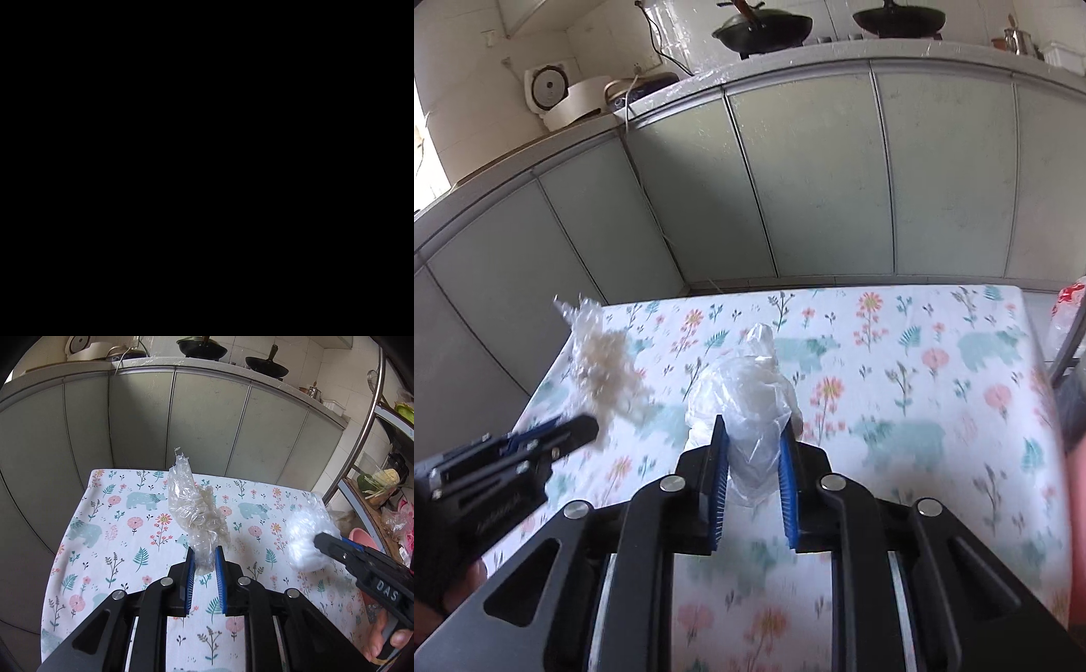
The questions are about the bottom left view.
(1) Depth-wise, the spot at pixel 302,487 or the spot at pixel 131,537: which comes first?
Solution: spot at pixel 131,537
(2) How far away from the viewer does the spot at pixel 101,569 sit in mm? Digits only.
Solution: 152
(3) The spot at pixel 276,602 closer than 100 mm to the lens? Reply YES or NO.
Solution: YES.
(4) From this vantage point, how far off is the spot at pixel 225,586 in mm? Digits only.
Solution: 76
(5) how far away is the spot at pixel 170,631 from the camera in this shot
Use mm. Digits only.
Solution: 126
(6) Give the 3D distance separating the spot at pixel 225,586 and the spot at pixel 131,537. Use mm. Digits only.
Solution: 159
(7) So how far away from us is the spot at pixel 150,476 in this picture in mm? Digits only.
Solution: 265
